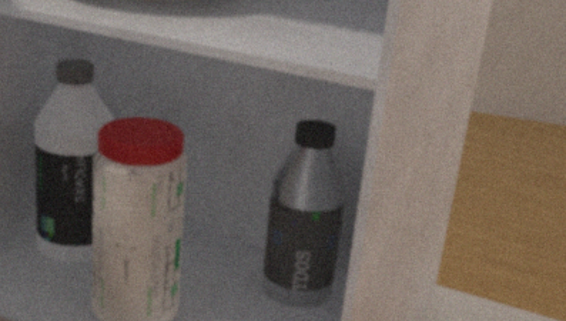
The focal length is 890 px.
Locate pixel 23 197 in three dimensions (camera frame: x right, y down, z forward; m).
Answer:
(-0.236, 0.033, 0.792)

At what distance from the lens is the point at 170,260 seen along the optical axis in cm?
63.8

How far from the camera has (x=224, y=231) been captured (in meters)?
0.81

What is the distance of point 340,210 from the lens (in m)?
0.69

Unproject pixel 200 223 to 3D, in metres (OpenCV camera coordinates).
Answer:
(-0.076, 0.058, 0.822)

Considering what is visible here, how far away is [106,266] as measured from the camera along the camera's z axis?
24.82 inches

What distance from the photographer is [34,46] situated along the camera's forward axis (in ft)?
2.49

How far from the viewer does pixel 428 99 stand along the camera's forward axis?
21.93 inches

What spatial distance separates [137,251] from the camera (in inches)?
24.41

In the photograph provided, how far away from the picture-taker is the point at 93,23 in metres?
0.53

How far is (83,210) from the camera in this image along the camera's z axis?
72.3 centimetres
